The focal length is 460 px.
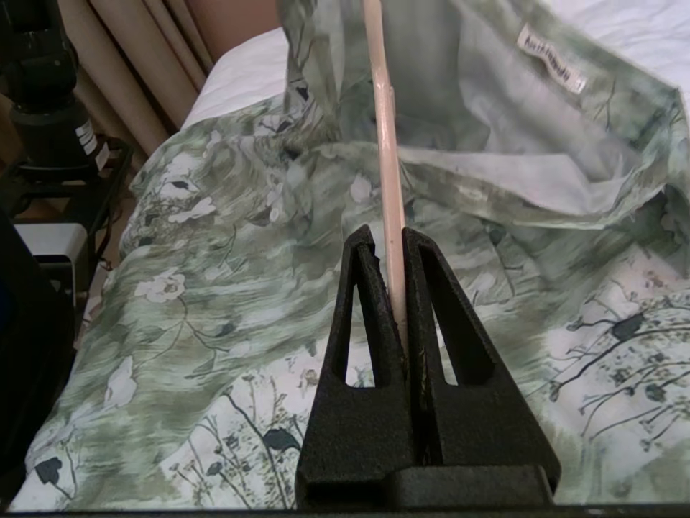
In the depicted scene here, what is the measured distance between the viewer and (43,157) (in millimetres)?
632

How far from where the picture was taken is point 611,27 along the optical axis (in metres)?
0.469

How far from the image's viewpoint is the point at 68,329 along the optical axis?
1.655 ft

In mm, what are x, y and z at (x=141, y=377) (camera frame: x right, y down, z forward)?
(-144, 84, 330)

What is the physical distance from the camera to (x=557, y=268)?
0.277m

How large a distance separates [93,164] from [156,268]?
0.328m

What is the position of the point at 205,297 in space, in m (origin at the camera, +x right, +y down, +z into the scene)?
(-0.115, 0.032, 0.384)

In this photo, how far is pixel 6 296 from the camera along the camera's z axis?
0.416m

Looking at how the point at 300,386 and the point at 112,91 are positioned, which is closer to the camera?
the point at 300,386

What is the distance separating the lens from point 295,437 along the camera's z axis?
267 millimetres

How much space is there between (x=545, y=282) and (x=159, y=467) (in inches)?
9.92

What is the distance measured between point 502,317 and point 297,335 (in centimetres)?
13.5

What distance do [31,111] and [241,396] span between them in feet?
1.758

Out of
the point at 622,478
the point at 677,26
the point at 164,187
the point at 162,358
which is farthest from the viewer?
the point at 164,187

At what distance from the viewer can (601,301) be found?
24.4cm

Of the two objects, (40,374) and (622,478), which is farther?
(40,374)

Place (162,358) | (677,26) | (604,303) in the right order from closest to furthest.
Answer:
1. (604,303)
2. (162,358)
3. (677,26)

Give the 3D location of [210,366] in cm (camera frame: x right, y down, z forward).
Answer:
(-9.5, 7.7, 33.0)

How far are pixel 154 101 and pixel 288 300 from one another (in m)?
1.529

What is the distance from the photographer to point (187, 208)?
19.45 inches

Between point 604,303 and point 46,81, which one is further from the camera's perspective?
point 46,81

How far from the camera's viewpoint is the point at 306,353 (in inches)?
11.61

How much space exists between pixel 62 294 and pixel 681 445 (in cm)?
54.5
